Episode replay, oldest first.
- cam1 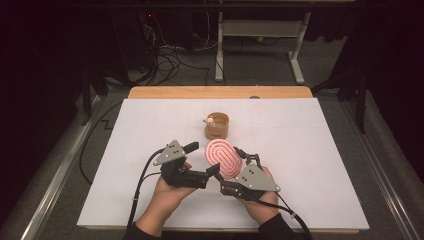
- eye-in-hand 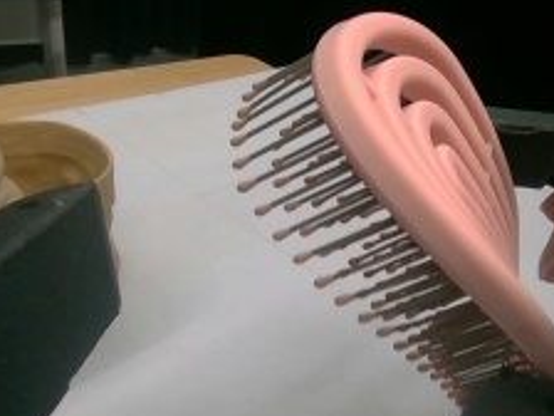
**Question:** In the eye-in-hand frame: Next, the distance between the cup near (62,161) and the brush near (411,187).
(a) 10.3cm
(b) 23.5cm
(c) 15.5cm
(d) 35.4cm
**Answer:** (b)

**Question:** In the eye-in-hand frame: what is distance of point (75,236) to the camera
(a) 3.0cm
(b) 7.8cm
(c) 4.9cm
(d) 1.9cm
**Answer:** (b)

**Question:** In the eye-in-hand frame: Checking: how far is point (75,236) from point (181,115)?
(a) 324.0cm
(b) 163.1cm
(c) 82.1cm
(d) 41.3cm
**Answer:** (d)

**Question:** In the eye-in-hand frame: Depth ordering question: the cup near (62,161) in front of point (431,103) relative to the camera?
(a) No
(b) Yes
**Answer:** (a)

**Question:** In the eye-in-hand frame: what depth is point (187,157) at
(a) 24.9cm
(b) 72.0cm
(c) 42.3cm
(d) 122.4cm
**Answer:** (c)

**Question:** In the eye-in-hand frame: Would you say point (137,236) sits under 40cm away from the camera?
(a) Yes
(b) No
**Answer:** (a)

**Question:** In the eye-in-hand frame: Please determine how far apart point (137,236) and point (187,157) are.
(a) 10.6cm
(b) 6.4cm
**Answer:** (a)

